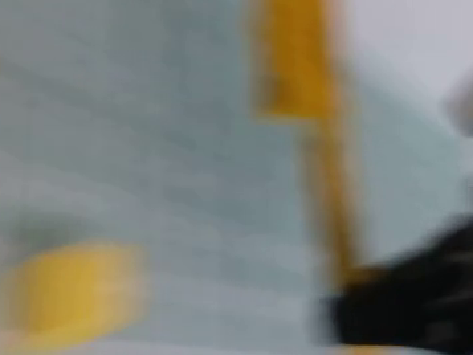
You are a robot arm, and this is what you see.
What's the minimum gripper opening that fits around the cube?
The cube: about 5.6 cm.
